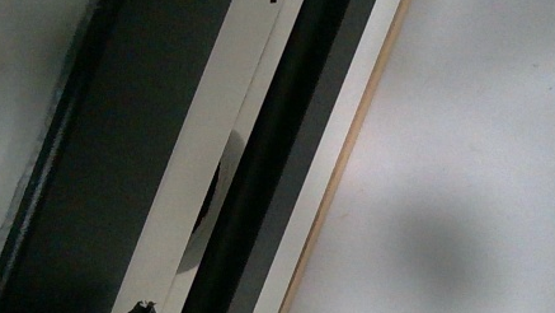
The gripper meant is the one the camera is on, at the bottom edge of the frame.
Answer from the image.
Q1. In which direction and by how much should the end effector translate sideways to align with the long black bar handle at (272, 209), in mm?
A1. Left by 15 millimetres

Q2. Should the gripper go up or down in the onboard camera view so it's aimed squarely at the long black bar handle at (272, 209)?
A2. Up

